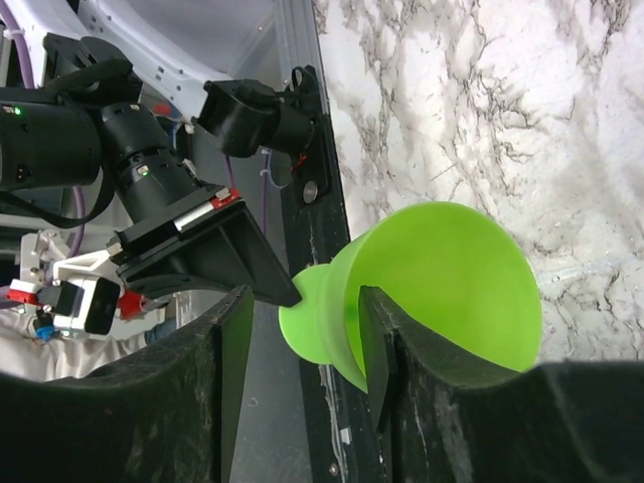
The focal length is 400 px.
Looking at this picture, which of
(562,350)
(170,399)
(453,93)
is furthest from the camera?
(453,93)

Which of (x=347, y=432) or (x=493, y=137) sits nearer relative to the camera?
(x=493, y=137)

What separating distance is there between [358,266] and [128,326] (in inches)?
47.21

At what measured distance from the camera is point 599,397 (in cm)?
3.3

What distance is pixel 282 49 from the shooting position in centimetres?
63.3

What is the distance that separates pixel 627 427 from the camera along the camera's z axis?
3.1 cm

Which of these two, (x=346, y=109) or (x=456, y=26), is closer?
(x=456, y=26)

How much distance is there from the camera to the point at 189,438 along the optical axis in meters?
0.076

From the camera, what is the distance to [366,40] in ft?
1.570

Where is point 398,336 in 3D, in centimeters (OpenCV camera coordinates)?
(1.8, 2.2, 9.3)

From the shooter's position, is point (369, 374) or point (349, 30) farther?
point (349, 30)

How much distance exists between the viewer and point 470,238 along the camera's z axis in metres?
0.158

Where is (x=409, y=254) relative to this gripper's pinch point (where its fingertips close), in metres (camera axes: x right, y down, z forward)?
(0.040, -0.014, 0.007)

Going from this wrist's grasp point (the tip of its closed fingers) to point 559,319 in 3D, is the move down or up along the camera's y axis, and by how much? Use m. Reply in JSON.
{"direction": "down", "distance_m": 0.037}

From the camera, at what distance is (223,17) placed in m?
0.689

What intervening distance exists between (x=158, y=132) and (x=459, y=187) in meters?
0.261

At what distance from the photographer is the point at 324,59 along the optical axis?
0.543 meters

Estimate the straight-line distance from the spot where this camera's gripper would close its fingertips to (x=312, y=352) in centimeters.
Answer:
15.0

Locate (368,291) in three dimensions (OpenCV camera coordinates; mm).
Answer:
(15, 16, 134)

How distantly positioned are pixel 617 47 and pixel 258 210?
1.601 feet

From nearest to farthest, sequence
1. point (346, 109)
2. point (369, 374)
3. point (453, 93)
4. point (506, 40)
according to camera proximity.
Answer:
1. point (369, 374)
2. point (506, 40)
3. point (453, 93)
4. point (346, 109)

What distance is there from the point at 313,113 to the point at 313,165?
73mm

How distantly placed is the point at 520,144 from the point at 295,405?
405 mm

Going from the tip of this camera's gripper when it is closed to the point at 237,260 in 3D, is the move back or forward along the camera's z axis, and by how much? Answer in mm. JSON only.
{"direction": "forward", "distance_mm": 137}

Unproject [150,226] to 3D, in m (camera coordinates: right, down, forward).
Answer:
(-0.117, -0.011, 0.265)

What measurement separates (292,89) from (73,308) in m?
0.427

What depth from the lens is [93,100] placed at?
0.998 feet
